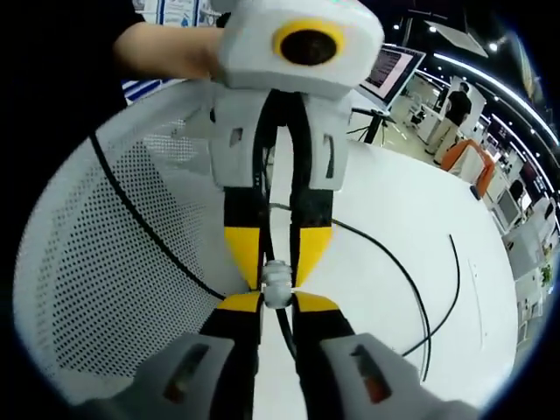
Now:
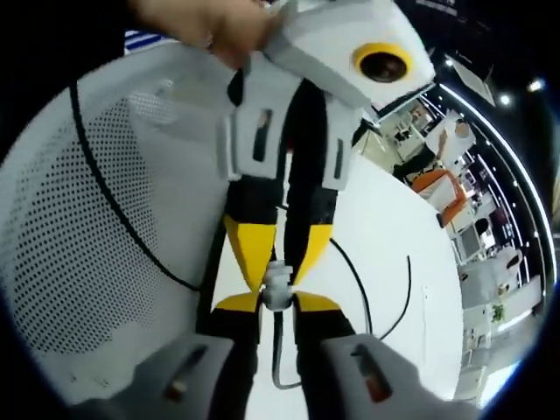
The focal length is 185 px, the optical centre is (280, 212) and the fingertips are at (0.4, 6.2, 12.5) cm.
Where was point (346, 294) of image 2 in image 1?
[395, 288]
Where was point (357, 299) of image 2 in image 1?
[407, 291]
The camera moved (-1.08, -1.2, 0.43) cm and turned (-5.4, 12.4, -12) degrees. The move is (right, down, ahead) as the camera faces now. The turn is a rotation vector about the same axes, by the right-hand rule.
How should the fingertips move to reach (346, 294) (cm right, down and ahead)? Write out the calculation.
Same point in image 1: (395, 288)
Lens distortion: too large to triangulate
Depth by eye ≈ 29.8 cm
Right of the camera ≈ 12.0 cm
Down from the camera ≈ 14.9 cm
From the fingertips = (right, down, depth) - fingertips = (12.0, 14.9, 29.8) - (0.4, 6.2, 12.5) = (11.6, 8.7, 17.3) cm
Between the fingers? no
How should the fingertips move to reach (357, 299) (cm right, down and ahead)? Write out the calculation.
Same point in image 1: (407, 291)
Lens distortion: too large to triangulate
Depth by eye ≈ 30.1 cm
Right of the camera ≈ 14.5 cm
Down from the camera ≈ 16.4 cm
From the fingertips = (right, down, depth) - fingertips = (14.5, 16.4, 30.1) - (0.4, 6.2, 12.5) = (14.1, 10.2, 17.6) cm
Between the fingers? no
